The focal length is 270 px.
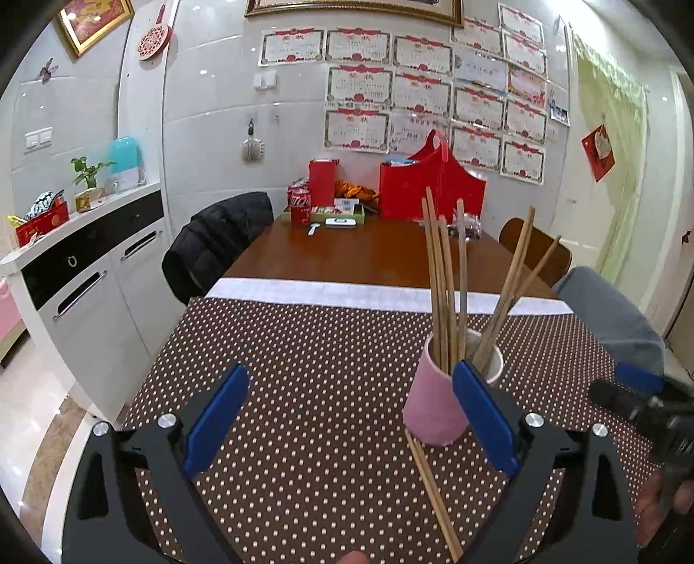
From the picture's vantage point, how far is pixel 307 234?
2.483 ft

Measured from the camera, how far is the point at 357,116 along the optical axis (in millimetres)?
924

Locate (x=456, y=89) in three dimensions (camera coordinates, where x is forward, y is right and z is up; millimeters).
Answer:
(832, 460, 866)

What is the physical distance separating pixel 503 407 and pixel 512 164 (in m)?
1.34

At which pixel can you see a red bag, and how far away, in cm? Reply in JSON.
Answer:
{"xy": [431, 181], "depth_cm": 88.0}

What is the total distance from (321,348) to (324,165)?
30.45 inches

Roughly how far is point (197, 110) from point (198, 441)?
1330 mm

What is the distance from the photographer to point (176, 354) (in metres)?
0.32

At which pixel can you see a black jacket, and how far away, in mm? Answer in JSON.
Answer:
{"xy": [213, 242], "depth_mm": 637}

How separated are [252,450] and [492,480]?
253mm

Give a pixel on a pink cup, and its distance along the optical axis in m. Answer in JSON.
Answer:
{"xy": [433, 408], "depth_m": 0.221}

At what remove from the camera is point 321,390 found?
30.6 centimetres

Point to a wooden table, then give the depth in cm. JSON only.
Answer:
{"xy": [347, 256], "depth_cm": 64.1}

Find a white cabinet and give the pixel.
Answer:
[87,277]

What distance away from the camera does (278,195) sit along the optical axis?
3.573 ft

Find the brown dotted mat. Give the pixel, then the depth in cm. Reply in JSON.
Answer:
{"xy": [303, 369], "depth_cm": 33.2}

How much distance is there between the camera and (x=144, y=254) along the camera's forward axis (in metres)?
0.95

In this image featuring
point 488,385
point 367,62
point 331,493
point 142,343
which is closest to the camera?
point 488,385

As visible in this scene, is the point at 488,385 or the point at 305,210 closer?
the point at 488,385

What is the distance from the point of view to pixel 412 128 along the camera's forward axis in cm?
94.5

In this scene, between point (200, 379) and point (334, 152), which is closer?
point (200, 379)

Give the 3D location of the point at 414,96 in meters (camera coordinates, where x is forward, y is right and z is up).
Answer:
(0.869, 0.274, 0.806)

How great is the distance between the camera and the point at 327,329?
1.325 feet
